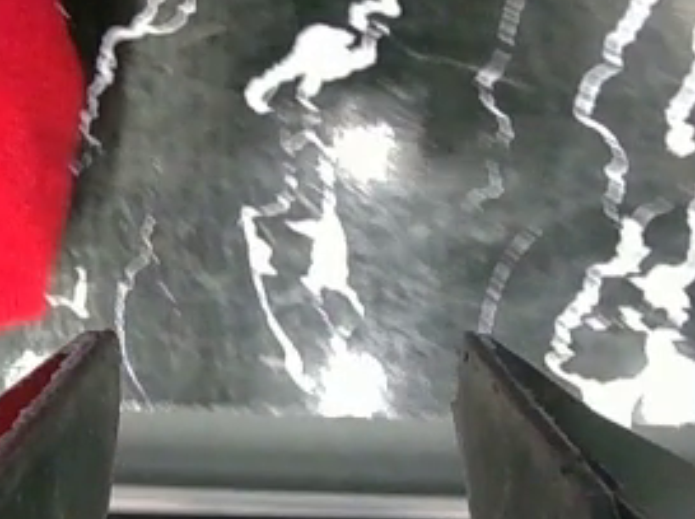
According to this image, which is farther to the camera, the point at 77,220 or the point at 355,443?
the point at 355,443

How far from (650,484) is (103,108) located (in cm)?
11.6

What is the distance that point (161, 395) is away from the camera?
0.205m

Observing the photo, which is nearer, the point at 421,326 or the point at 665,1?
the point at 665,1

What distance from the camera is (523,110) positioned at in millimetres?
173

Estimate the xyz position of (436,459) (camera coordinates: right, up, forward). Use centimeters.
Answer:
(1.9, -4.3, 21.6)

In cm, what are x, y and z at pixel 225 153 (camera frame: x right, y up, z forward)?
(-2.2, 1.9, 17.6)

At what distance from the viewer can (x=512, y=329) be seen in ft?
0.649

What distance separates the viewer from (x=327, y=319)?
19.6 centimetres

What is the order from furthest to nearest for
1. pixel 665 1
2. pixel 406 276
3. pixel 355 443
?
pixel 355 443, pixel 406 276, pixel 665 1

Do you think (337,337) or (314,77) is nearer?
(314,77)

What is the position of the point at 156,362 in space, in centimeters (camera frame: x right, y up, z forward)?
(-3.9, -2.1, 20.1)

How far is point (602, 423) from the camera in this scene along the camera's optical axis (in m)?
0.107

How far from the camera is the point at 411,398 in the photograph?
20.7cm

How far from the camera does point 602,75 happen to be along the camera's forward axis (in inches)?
6.66

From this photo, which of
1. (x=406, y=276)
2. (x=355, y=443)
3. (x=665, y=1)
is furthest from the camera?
(x=355, y=443)

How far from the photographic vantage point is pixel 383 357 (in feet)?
0.659

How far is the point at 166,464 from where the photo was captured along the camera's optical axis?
0.711 feet

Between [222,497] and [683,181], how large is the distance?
11.8 cm

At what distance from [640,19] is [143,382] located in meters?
0.117

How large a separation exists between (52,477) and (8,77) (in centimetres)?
6.8

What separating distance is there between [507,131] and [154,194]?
0.064 metres

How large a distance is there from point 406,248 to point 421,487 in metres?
0.063
